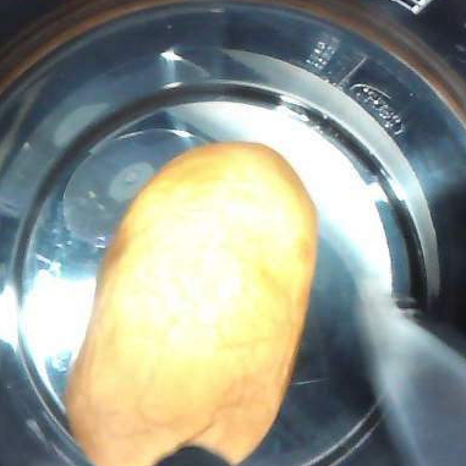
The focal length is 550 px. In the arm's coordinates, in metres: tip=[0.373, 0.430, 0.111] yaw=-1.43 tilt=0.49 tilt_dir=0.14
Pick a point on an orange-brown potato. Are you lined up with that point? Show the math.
Orange-brown potato: at (198, 321)
Spot straight below the gripper: (182, 304)
Gap right in the image ≈ 0.004 m
Gap up in the image ≈ -0.003 m
Image right, in the arm's axes = (cos(yaw), sin(yaw)) = (cos(-1.43), sin(-1.43)) = (0.140, -0.990)
Image up, in the arm's axes = (-sin(yaw), cos(yaw)) = (0.990, 0.140)
Move = gap right × image right + gap up × image up = 0.004 × (0.140, -0.990) + (-0.003) × (0.990, 0.140) = (-0.002, -0.004) m
Target = tip + move = (0.373, 0.430) + (-0.002, -0.004) = (0.371, 0.426) m
Distance to move = √((-0.002)² + (-0.004)²) = 0.004 m
Lined up (within 0.02 m)? 0.004 < 0.02, so yes
